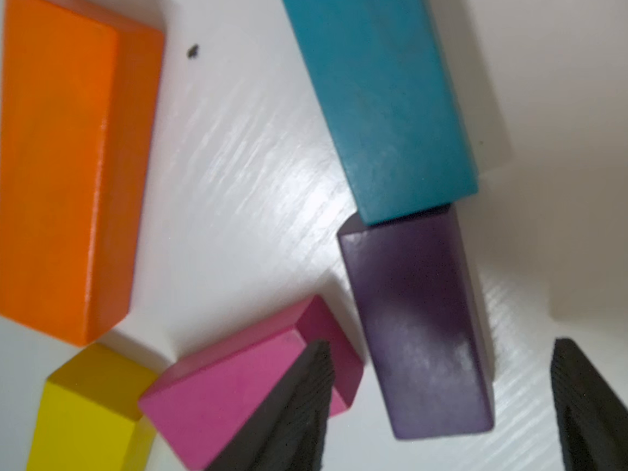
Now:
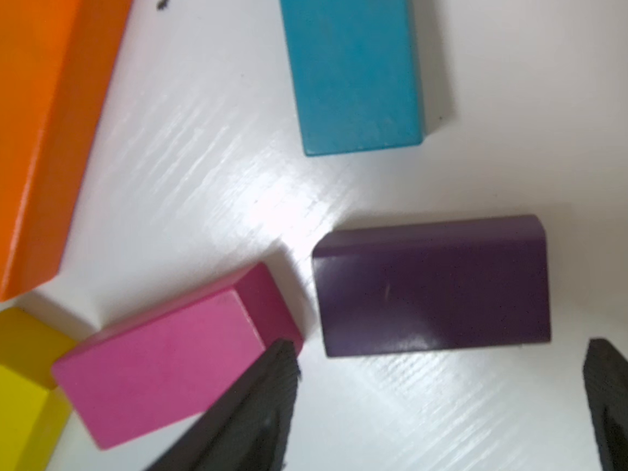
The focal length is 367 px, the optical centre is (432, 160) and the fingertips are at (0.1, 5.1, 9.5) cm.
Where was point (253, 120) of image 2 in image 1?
[292, 159]
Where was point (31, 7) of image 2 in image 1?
[72, 73]
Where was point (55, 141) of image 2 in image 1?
[110, 197]
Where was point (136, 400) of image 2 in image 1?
[216, 430]
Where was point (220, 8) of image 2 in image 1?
[249, 52]
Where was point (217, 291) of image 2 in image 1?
[279, 330]
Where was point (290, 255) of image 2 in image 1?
[341, 285]
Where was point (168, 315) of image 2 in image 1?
[237, 354]
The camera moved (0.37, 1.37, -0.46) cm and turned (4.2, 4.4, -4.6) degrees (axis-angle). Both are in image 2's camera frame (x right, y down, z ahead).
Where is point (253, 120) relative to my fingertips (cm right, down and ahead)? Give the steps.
Match in image 1: (292, 159)
Lens distortion: small
Corrected for the turn = (292, 159) rotated by (-4.2, -4.4, 4.6) degrees = (258, 174)
Shift in y = 174 - 120 = 54 px
Pixels from centre = 174 - 160 = 14 px
Depth = (focal length * move down - pixels from centre * move ahead) / shift = (367 * 1.37 - 14 * (-0.46)) / 54 = (502.79 - (-6.44)) / 54 = 509.23 / 54 = 9.4 cm
Right of the camera = (x - centre x) * depth / focal length = (253 - 432) * 9.4 / 367 = -4.6 cm
Down from the camera = (y - centre y) * depth / focal length = (120 - 160) * 9.4 / 367 = -1.0 cm
Offset = (right, down, depth) - fingertips = (-4.6, -1.0, 9.4) - (0.1, 5.1, 9.5) = (-4.7, -6.1, -0.1) cm
Between the fingers? no
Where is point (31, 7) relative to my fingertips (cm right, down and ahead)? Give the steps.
Match in image 1: (72, 73)
Lens distortion: small
Corrected for the turn = (72, 73) rotated by (-4.2, -4.4, 4.6) degrees = (28, 64)
Shift in y = 64 - 7 = 57 px
Pixels from centre = 64 - 160 = -96 px
Depth = (focal length * move down - pixels from centre * move ahead) / shift = (367 * 1.37 - (-96) * (-0.46)) / 57 = (502.79 - 44.16) / 57 = 458.63 / 57 = 8.0 cm
Right of the camera ~ -8.7 cm
Down from the camera ~ -3.1 cm
Offset = (right, down, depth) - fingertips = (-8.7, -3.1, 8.0) - (0.1, 5.1, 9.5) = (-8.8, -8.2, -1.5) cm
Between the fingers? no
